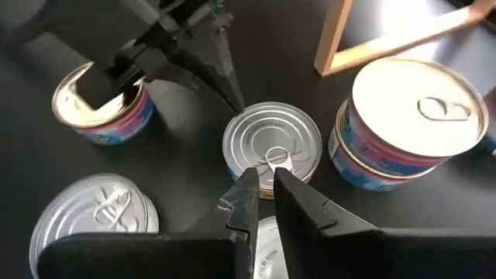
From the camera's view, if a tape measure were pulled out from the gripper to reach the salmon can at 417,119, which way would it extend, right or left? Right
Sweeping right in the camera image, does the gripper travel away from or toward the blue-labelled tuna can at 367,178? Toward
